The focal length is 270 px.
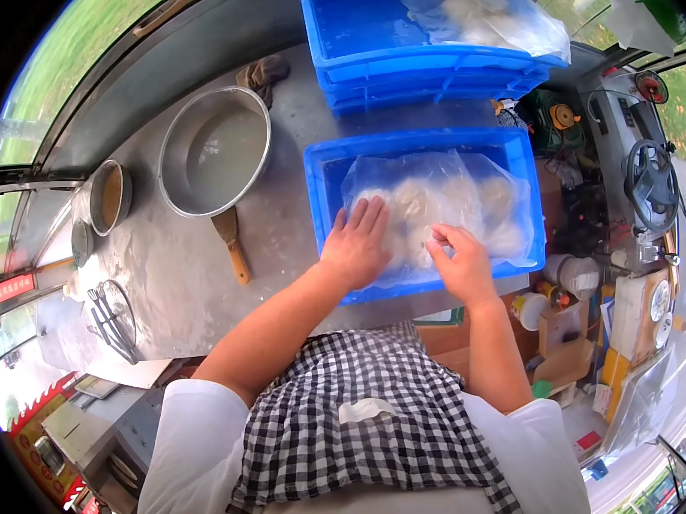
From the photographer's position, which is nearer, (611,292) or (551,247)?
(611,292)

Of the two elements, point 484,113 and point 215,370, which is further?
point 484,113

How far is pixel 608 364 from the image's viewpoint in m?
0.763

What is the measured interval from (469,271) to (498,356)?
0.134 m

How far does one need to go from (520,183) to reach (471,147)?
0.430ft

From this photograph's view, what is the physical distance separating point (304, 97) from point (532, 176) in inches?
19.87

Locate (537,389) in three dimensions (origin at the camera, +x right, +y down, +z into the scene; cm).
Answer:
(124.6, 85.6, 120.2)

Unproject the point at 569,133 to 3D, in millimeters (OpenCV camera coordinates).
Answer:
(1075, -638, 825)

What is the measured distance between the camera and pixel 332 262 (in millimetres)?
378

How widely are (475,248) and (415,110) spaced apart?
333mm

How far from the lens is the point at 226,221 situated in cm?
55.0

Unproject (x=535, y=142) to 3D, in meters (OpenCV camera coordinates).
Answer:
(0.939, -0.602, 0.970)

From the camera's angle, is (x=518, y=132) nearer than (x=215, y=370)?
No

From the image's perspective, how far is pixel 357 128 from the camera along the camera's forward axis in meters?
0.501

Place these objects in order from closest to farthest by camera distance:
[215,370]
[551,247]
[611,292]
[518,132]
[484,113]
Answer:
[215,370], [518,132], [484,113], [611,292], [551,247]

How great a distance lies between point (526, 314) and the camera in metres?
1.186

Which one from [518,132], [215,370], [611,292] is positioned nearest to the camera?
[215,370]

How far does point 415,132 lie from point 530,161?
0.242 metres

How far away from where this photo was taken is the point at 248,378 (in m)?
0.284

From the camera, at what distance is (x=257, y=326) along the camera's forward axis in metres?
0.308

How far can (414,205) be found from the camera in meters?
0.471

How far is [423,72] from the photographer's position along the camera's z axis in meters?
0.333

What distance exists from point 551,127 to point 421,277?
3.585 ft
